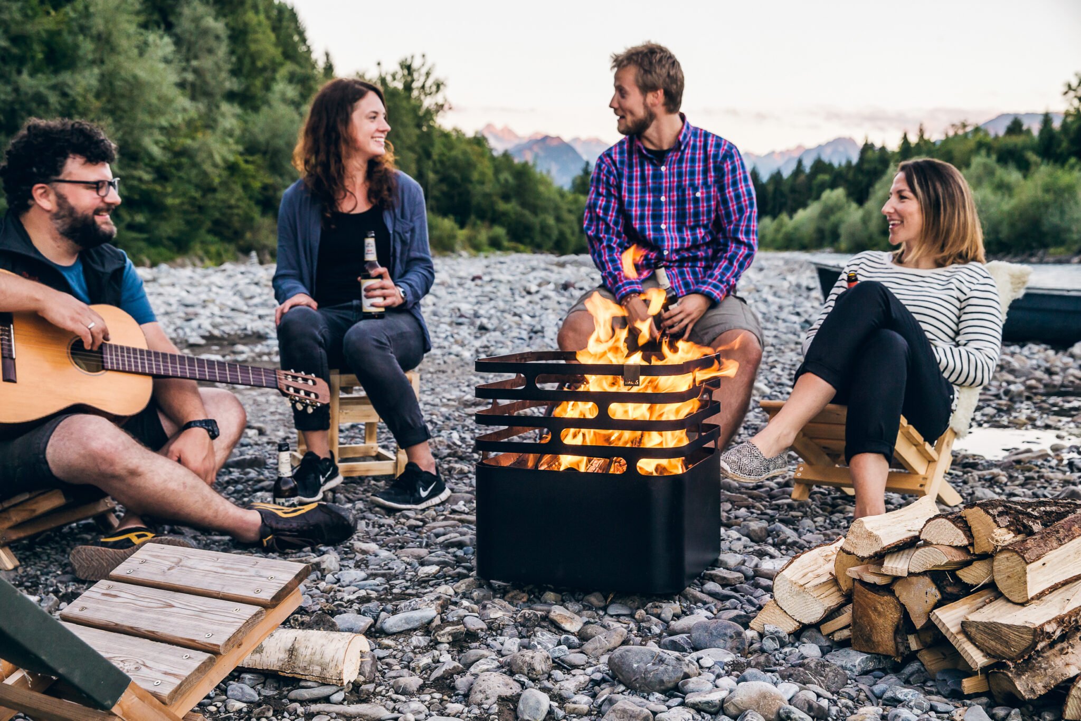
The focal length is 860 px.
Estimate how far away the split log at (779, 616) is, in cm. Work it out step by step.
Edges: (767, 601), (798, 629)
True size ≈ 14.0 cm
Apparent size = √((798 − 767)² + (629 − 601)²) = 42 px
Depth = focal length × true size ÷ apparent size = 860 × 14.0 ÷ 42 = 286.7 cm
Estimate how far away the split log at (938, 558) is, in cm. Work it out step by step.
Edges: (909, 563), (975, 558)
True size ≈ 20.0 cm
Apparent size = √((975 − 909)² + (563 − 558)²) = 66 px
Depth = focal length × true size ÷ apparent size = 860 × 20.0 ÷ 66 = 260.6 cm
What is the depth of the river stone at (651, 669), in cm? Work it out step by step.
Edges: (608, 662), (685, 677)
True size ≈ 23.6 cm
Apparent size = √((685 − 608)² + (677 − 662)²) = 78 px
Depth = focal length × true size ÷ apparent size = 860 × 23.6 ÷ 78 = 260.2 cm
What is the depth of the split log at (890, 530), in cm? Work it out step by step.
Edges: (843, 544), (938, 512)
True size ≈ 31.8 cm
Apparent size = √((938 − 843)² + (544 − 512)²) = 100 px
Depth = focal length × true size ÷ apparent size = 860 × 31.8 ÷ 100 = 273.5 cm
